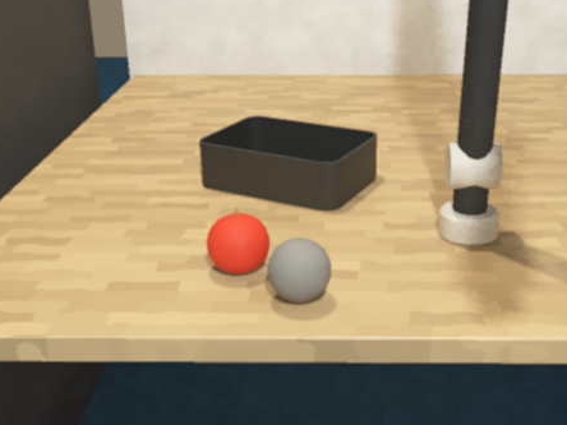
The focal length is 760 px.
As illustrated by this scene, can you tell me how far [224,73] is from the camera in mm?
1776

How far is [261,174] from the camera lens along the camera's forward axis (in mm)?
1043

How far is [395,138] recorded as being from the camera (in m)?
1.301

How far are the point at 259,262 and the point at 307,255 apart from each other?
9.4 centimetres

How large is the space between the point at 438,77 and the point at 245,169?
82.0 cm

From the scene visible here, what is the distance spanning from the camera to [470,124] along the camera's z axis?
85.4 centimetres

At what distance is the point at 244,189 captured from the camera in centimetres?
106.7

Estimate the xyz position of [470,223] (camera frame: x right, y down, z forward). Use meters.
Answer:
(0.222, 0.014, 0.889)

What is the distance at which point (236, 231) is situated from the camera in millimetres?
821

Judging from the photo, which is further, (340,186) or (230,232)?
(340,186)

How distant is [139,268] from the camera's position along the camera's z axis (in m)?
0.873

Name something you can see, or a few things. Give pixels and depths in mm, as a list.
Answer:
- ball (299, 269): 755 mm
- bin (289, 172): 1018 mm

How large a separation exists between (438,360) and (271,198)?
1.291 feet

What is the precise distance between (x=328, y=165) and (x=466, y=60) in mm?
239

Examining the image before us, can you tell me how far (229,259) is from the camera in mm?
823

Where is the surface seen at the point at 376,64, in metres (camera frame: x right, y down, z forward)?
(0.215, -0.344, 1.746)

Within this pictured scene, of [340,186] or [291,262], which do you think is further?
[340,186]

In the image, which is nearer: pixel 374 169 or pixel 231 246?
pixel 231 246
